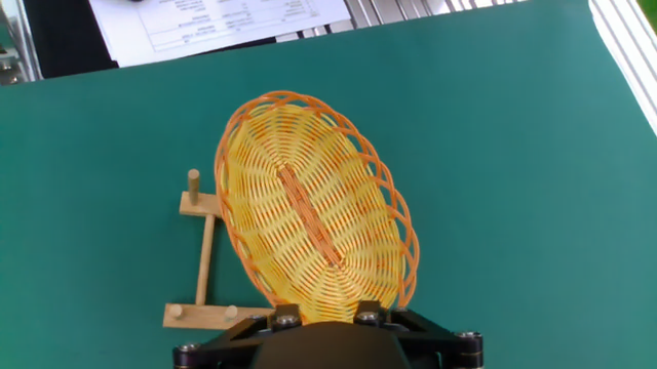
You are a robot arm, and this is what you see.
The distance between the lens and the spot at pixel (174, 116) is 52.2 centimeters.
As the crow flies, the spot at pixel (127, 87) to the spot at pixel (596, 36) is 60.4 centimeters.
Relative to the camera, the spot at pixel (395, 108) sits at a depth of 56.1 centimeters.
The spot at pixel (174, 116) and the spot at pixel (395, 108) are 25.8 centimeters apart.
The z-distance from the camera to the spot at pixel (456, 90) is 57.7 centimeters.
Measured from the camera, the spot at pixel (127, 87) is 52.4 centimeters away.
